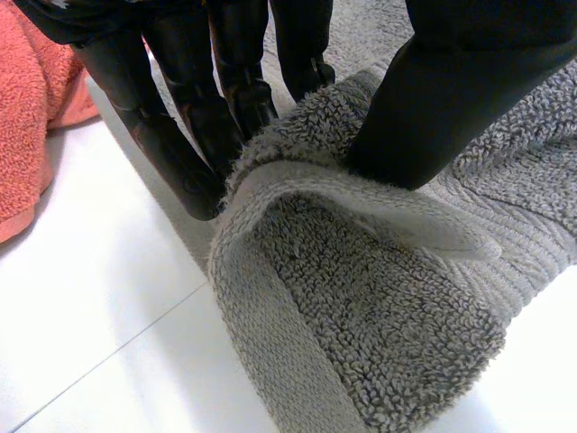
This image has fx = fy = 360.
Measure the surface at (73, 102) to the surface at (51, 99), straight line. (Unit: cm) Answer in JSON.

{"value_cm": 1.3}

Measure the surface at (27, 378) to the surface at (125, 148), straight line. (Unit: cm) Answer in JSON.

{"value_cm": 12.8}

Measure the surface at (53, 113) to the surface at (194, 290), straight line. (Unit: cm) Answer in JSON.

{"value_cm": 16.3}

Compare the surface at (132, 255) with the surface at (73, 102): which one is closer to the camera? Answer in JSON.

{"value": "surface at (132, 255)"}

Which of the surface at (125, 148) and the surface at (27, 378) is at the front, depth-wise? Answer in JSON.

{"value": "surface at (27, 378)"}

